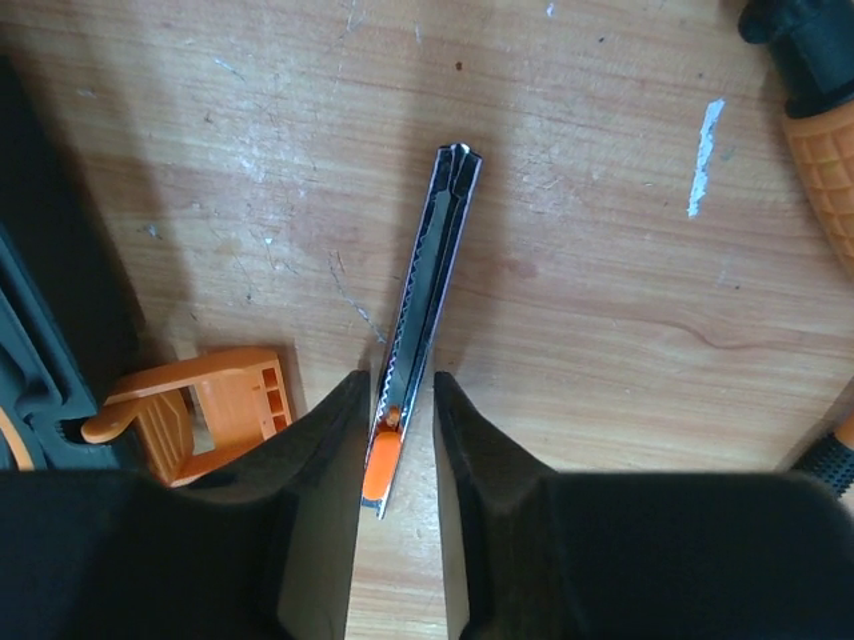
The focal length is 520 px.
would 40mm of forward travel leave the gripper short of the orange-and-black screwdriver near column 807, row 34 no
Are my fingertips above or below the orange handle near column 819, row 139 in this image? below
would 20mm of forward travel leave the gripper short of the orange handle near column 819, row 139 no
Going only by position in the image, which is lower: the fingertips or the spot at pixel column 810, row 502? the spot at pixel column 810, row 502
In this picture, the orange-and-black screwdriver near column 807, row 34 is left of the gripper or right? right
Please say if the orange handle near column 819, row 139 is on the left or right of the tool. right
